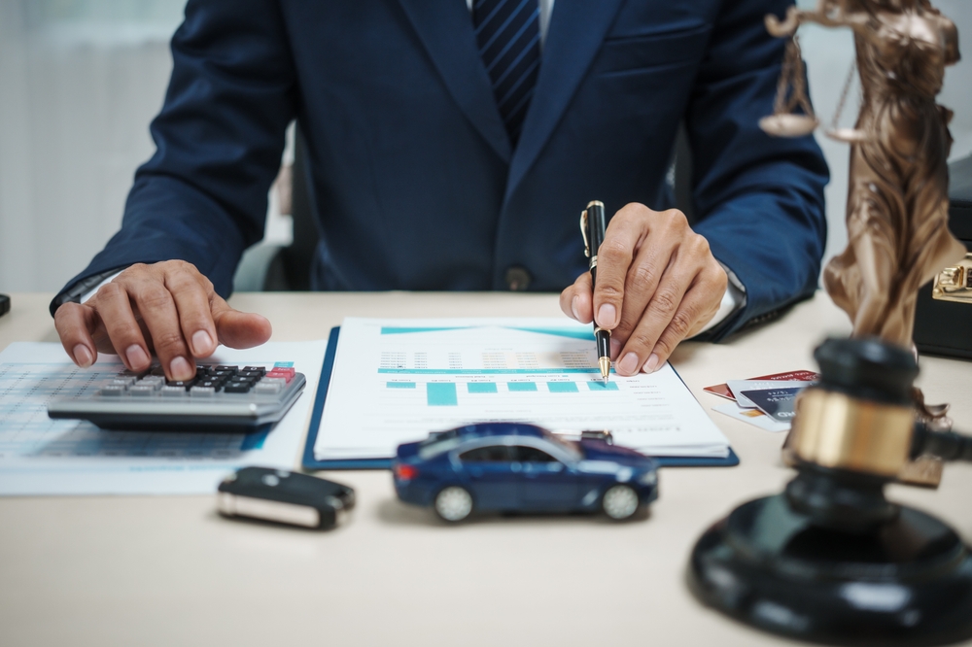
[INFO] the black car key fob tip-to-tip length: 63 millimetres.
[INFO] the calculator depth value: 533 millimetres.
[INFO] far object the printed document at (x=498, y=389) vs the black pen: The black pen.
